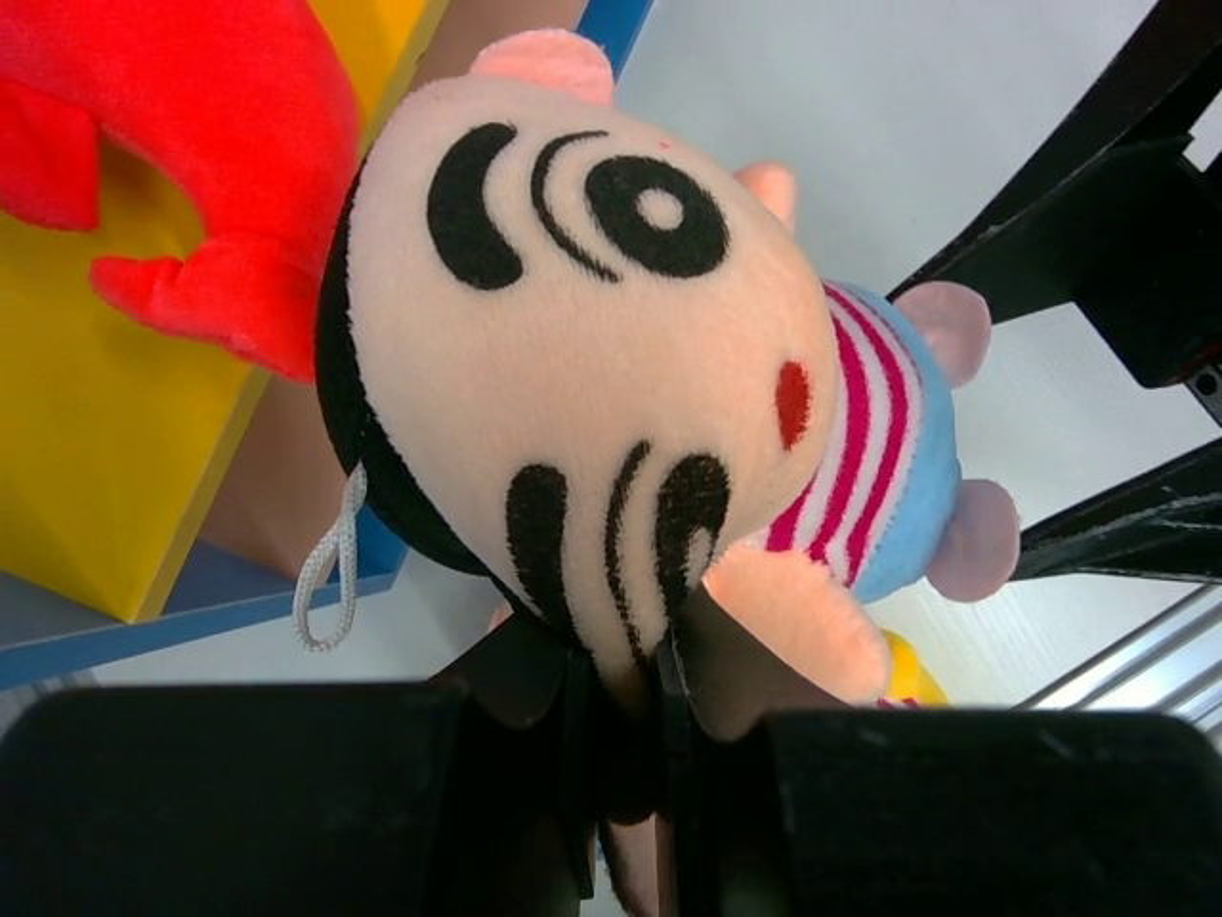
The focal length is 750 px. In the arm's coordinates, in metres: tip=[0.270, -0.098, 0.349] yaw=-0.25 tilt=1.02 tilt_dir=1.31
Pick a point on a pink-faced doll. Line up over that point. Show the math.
Pink-faced doll: at (611, 402)
Where the gripper would land: (625, 555)
Offset right in the image: about -0.002 m
Offset up in the image: about 0.016 m
Image right, in the arm's axes = (cos(yaw), sin(yaw)) = (cos(-0.25), sin(-0.25)) = (0.969, -0.247)
Image up, in the arm's axes = (-sin(yaw), cos(yaw)) = (0.247, 0.969)
Move = offset right * image right + offset up * image up = -0.002 * (0.969, -0.247) + 0.016 * (0.247, 0.969) = (0.002, 0.016) m
Target = tip + move = (0.270, -0.098) + (0.002, 0.016) = (0.272, -0.082) m
Length of the move = sqrt(0.002^2 + 0.016^2) = 0.016 m
Lined up before moving (within 0.02 m)? 0.016 < 0.02, so yes
